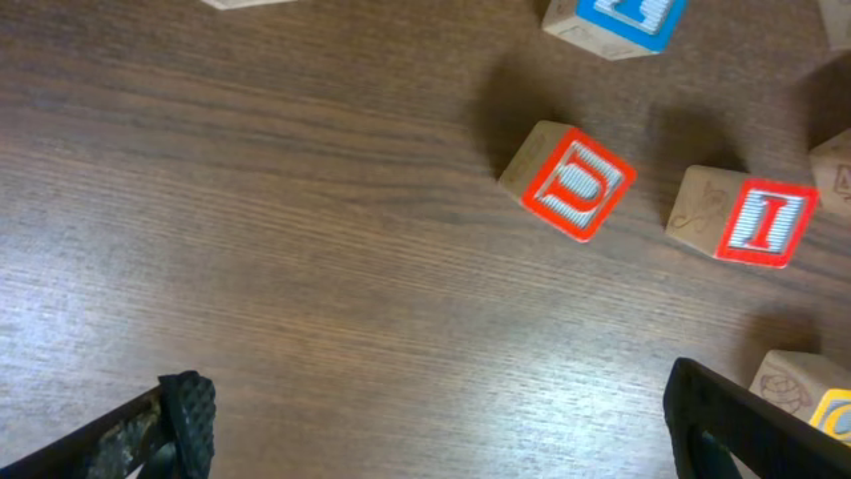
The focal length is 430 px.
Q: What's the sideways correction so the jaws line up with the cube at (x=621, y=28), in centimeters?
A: Probably 5.9 cm right.
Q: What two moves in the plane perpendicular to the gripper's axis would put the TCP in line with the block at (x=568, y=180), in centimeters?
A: Shift 4.7 cm right and 2.8 cm up.
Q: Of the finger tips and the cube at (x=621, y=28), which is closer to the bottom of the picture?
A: The finger tips are closer to the bottom edge than the cube at (x=621, y=28).
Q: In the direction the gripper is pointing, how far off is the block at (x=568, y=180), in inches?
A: Approximately 2.6 in.
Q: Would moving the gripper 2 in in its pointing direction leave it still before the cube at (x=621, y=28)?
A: yes
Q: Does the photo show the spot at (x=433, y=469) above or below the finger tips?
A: The spot at (x=433, y=469) appears below the finger tips in the photo.
